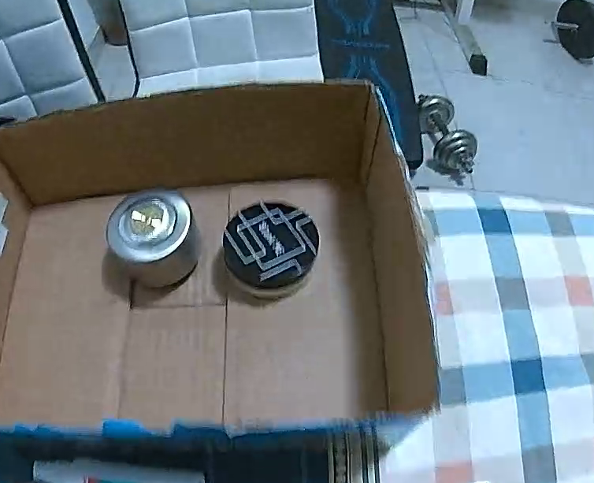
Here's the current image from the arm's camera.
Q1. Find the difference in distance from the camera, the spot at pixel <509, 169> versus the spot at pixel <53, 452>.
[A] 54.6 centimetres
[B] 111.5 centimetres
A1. [B]

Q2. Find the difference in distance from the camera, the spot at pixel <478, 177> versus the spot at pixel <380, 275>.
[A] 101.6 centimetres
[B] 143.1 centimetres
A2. [A]

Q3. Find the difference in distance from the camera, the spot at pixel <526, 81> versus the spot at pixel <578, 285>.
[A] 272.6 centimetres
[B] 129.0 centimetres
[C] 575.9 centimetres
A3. [B]

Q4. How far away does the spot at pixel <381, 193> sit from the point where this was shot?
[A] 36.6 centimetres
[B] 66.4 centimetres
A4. [A]

